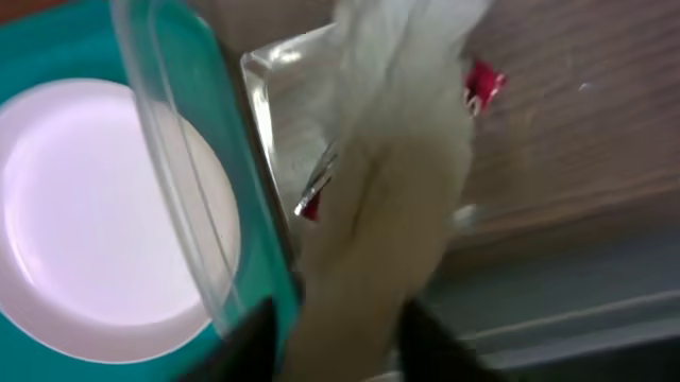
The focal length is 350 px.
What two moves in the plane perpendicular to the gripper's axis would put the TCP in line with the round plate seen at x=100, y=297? 6.7 inches left and 3.9 inches down
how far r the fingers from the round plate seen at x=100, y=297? 9.0 inches
